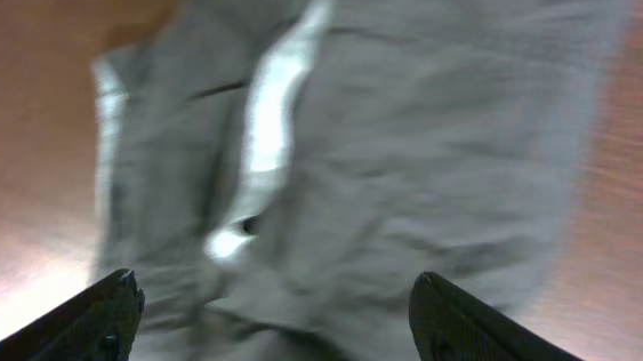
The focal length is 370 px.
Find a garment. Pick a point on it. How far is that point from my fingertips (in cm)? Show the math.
Where the fingertips would meet: pixel (273, 290), depth ≈ 9.5 cm
Garment: pixel (449, 97), depth ≈ 24.0 cm
Forward = object depth - fingertip depth = 24.0 - 9.5 = 14.5 cm
Right of the fingertips ≈ 11.4 cm
Down from the fingertips ≈ -7.1 cm
Straight-line distance = √(forward² + right² + down²) = √(14.5² + 11.4² + (-7.1)²) = 19.8 cm
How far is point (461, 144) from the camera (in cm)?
23.8
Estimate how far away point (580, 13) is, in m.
0.223
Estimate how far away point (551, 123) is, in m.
0.227
